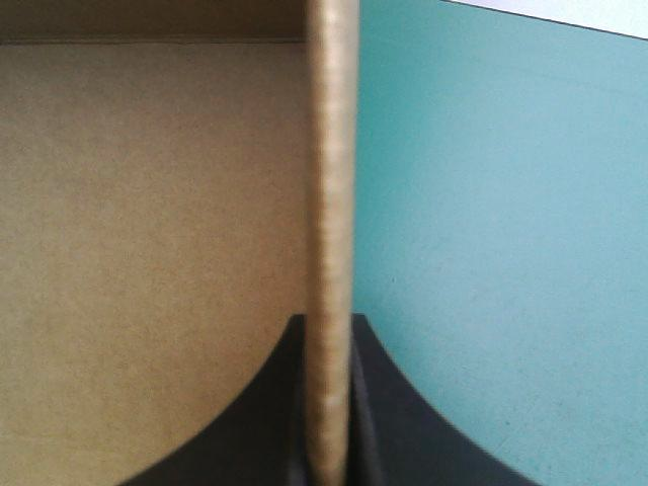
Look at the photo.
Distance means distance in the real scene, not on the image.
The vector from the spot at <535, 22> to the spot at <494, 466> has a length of 41.8 cm.
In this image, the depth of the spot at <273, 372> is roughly 9.1 cm.
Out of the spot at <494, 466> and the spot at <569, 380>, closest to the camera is the spot at <494, 466>.
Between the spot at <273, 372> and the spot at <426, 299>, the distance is 26.5 cm.
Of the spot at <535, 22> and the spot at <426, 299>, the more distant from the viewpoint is the spot at <535, 22>.
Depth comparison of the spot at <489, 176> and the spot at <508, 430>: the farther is the spot at <489, 176>.
